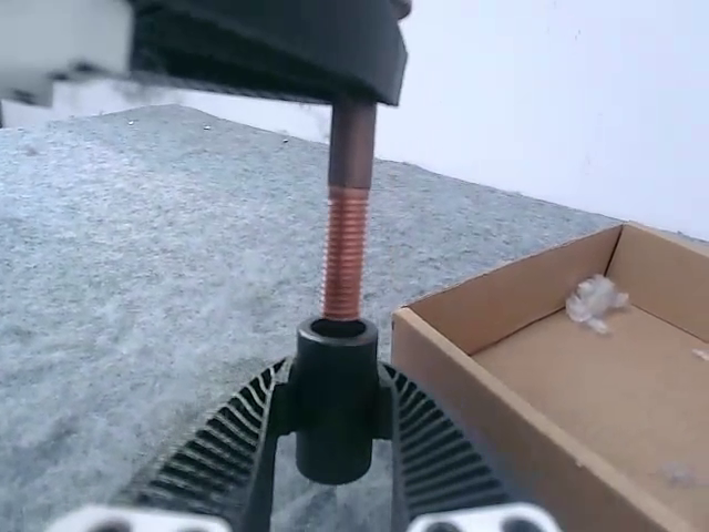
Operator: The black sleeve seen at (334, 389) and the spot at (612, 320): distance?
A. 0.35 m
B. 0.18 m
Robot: B.
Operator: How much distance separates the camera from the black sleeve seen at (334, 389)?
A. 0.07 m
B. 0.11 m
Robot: B.
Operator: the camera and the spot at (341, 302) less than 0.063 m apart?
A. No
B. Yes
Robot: A.
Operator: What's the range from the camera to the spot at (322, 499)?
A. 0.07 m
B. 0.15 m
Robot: B.
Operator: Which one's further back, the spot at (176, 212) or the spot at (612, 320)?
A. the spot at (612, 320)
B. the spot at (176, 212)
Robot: B.
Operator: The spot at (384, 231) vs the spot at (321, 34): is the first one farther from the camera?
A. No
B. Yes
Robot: B.
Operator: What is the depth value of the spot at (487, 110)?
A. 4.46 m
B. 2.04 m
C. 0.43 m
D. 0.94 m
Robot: C.
